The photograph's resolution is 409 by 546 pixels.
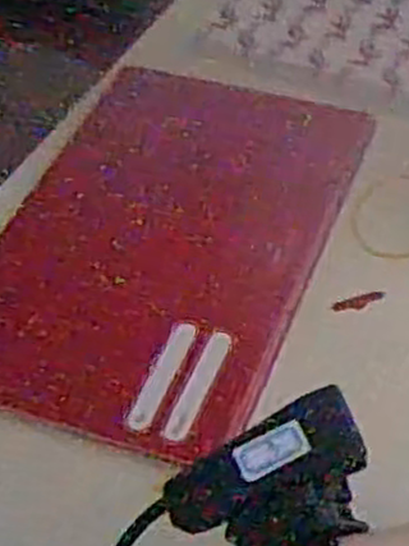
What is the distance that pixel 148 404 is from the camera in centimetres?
44.6

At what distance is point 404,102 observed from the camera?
56.3 cm

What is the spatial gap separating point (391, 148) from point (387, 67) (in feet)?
0.225

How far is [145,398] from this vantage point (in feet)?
1.467

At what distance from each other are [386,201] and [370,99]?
83 millimetres

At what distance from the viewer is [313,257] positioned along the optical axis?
19.59 inches

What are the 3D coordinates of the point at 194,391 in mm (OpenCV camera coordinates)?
(-4, 59, 451)

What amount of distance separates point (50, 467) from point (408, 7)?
0.398 m

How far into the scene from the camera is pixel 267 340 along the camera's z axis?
46.8 centimetres

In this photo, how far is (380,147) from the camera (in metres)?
0.544

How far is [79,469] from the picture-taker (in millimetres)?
420

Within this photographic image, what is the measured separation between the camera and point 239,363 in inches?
18.13

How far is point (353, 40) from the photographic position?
597 mm

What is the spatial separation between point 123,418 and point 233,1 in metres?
0.334

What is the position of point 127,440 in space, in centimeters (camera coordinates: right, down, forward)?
(-3.6, 7.9, 43.3)

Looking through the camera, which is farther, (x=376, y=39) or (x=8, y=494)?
(x=376, y=39)

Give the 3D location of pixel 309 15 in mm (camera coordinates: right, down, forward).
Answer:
(73, -177, 621)

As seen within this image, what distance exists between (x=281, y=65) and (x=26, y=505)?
0.323 m

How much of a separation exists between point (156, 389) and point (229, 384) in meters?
0.036
